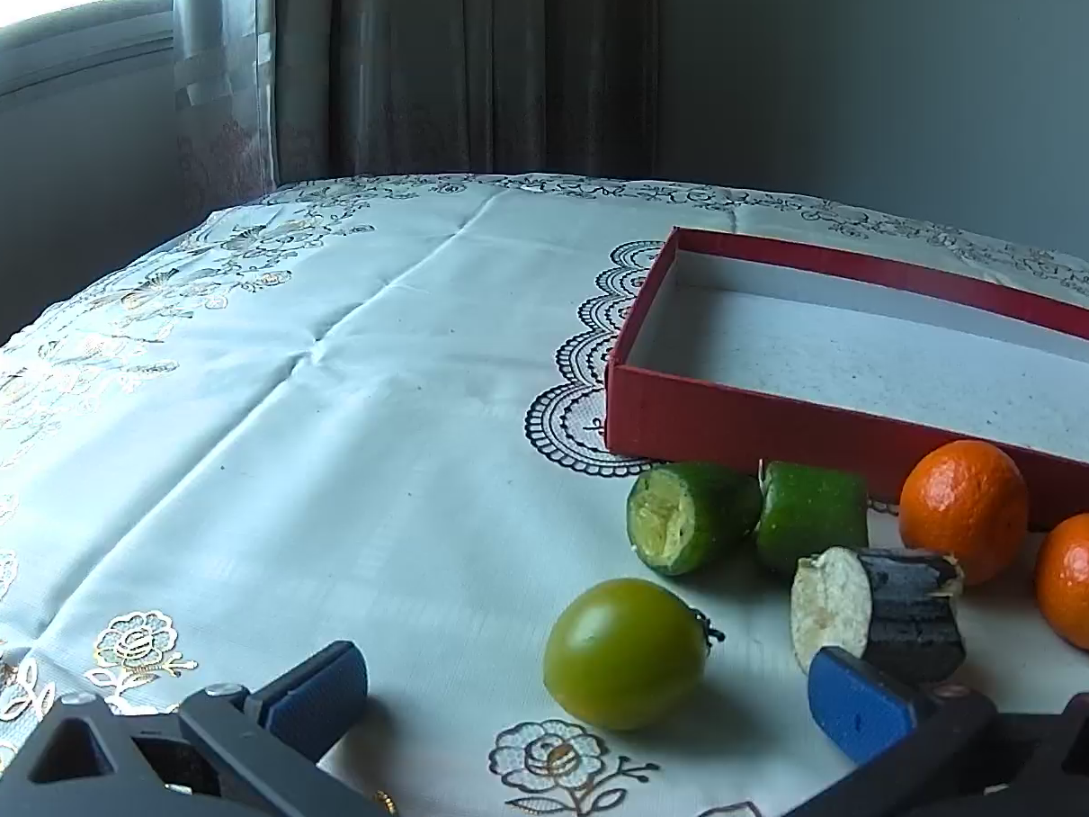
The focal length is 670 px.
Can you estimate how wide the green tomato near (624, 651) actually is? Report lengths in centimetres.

3.2cm

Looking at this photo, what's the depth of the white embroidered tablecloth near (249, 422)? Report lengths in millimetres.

248mm

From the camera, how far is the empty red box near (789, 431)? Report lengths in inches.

8.1in

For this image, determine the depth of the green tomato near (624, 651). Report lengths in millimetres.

135mm

